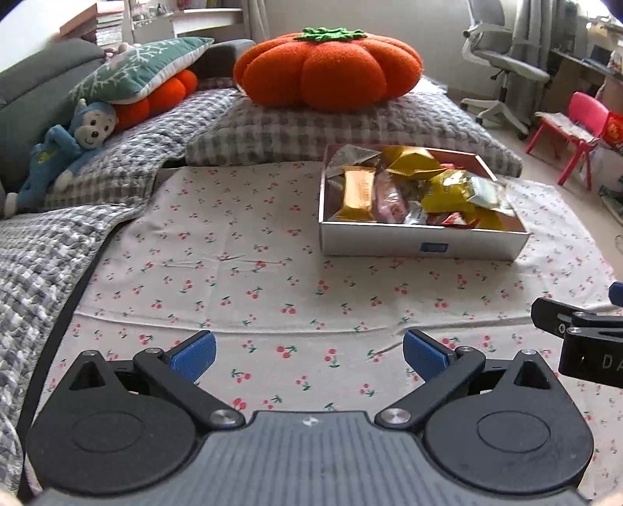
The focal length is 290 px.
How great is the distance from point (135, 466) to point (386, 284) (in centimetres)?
28.1

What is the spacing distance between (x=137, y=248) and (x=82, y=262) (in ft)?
0.28

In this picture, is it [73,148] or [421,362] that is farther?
[73,148]

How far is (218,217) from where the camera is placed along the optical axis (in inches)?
15.50

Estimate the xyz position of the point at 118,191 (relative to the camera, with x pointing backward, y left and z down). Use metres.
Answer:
(-0.407, 0.325, -0.126)

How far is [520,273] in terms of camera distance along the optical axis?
0.944ft

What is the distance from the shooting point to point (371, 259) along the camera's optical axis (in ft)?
1.05

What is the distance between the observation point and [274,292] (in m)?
0.30

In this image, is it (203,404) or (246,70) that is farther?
(246,70)

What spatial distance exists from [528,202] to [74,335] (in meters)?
0.70

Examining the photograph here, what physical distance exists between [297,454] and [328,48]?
0.53 m

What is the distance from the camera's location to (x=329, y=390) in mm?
227

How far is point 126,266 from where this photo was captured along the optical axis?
336 mm

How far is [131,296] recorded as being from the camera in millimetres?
306

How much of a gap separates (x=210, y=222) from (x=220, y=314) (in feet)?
0.52

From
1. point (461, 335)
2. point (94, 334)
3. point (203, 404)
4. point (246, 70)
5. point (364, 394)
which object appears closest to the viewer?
point (203, 404)

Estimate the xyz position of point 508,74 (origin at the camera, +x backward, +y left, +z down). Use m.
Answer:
(-1.253, -1.325, -1.265)

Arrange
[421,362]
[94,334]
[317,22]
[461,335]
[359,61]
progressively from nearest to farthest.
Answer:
[421,362] < [461,335] < [94,334] < [359,61] < [317,22]

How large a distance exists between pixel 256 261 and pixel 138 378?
0.26 meters

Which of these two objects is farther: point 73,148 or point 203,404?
point 73,148

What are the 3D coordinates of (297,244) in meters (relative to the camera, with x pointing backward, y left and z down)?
(-0.345, 0.013, -0.024)

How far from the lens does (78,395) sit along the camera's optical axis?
55mm

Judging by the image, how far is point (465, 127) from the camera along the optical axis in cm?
44.0
